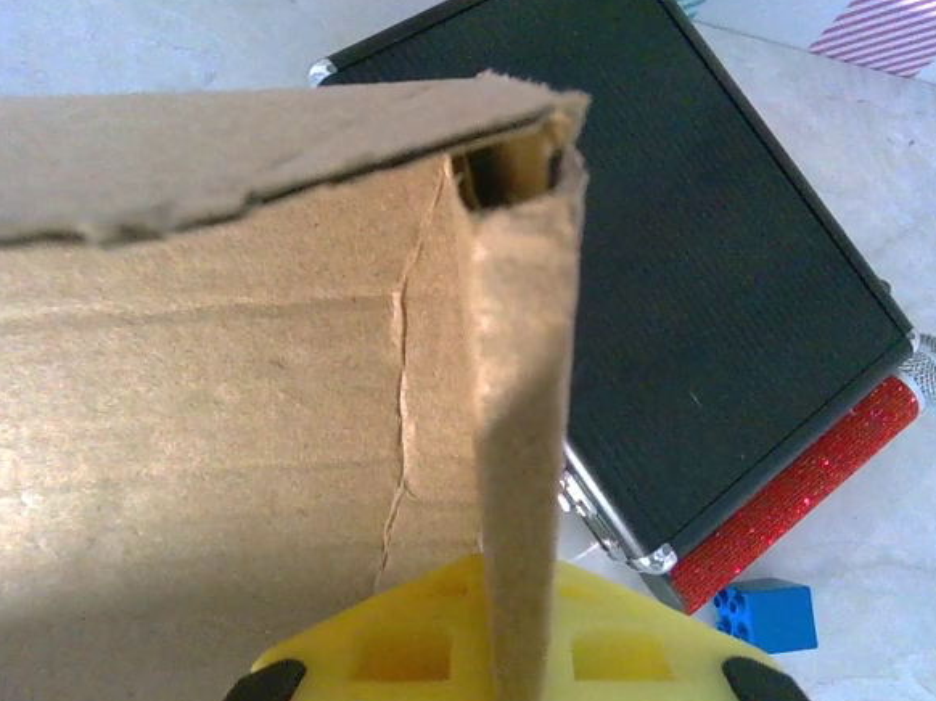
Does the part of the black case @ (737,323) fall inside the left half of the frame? No
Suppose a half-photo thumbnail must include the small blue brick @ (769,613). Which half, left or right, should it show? Right
